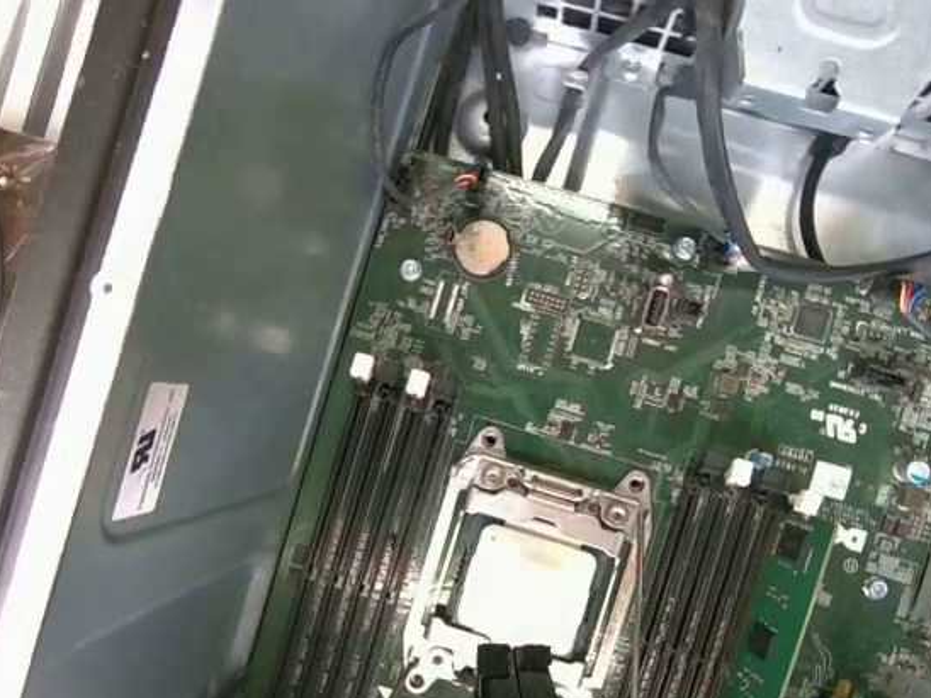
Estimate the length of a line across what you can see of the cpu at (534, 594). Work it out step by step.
Real size ≈ 4.4 cm
Opposite edges: (465, 572), (585, 610)
Size in the image = √((585 − 465)² + (610 − 572)²) = 126 px
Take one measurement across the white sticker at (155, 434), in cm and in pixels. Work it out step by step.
Real size ≈ 3.1 cm
Opposite edges: (130, 519), (171, 382)
Size in the image = √((171 − 130)² + (519 − 382)²) = 143 px
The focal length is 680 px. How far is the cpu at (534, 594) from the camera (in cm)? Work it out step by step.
Distance from the camera = focal length × real size / size in the image = 680 × 4.4 / 126 = 23.7 cm
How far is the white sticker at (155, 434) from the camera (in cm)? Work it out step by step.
Distance from the camera = focal length × real size / size in the image = 680 × 3.1 / 143 = 14.7 cm
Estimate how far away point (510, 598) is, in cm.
24.0
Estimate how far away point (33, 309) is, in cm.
10.3
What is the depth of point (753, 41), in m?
0.164
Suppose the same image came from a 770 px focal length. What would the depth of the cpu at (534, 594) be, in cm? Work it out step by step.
Distance from the camera = focal length × real size / size in the image = 770 × 4.4 / 126 = 26.9 cm
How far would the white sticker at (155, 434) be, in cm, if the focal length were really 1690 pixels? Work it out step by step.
Distance from the camera = focal length × real size / size in the image = 1690 × 3.1 / 143 = 36.6 cm
